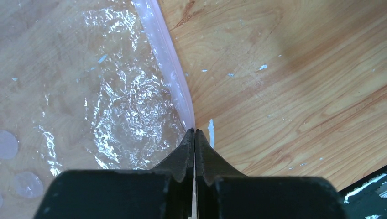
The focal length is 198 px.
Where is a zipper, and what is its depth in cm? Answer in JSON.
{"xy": [170, 60], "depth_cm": 15.1}
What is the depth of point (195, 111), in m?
0.16
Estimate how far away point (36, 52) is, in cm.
14.8
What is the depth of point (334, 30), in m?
0.15
